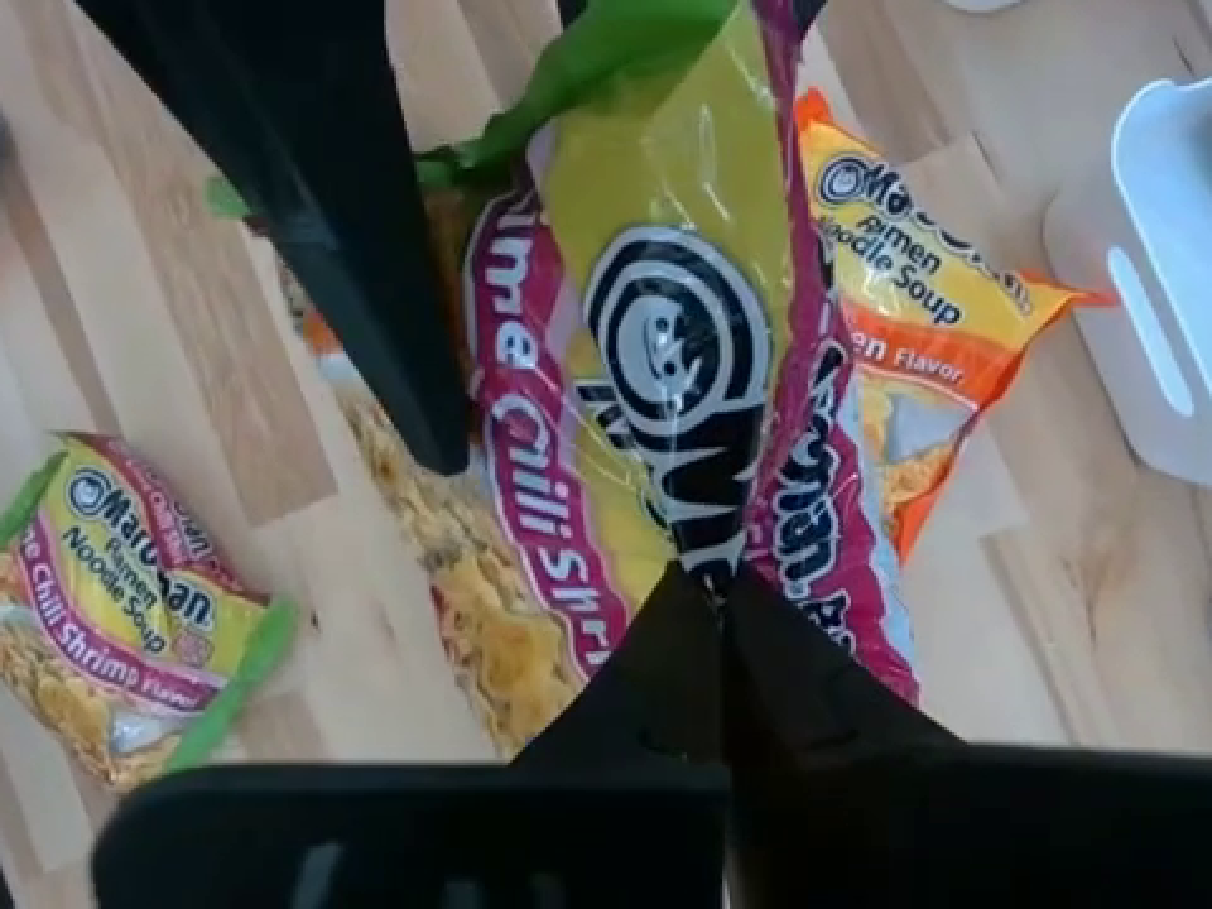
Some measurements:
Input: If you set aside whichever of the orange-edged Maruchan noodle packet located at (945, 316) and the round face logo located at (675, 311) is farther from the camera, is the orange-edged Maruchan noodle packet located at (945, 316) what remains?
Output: no
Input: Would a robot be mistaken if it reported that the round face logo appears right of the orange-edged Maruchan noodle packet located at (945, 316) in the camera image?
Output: yes
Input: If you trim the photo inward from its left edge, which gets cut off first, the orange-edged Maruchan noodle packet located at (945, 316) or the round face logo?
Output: the round face logo
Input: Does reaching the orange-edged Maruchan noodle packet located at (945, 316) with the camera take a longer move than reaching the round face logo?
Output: yes
